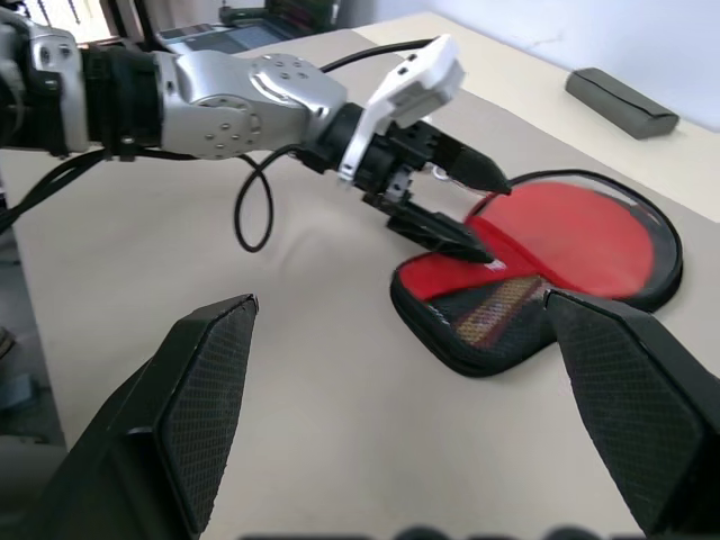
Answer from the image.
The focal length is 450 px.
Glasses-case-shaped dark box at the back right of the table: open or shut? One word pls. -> Shut
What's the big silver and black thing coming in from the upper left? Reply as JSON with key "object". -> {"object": "robot arm"}
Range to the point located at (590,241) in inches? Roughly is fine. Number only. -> 16
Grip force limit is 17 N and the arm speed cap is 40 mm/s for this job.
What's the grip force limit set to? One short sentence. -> The grip force limit is 17 N.
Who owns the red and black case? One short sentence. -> I can't tell who owns it from the photo.
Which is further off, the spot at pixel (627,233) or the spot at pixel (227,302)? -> spot at pixel (627,233)
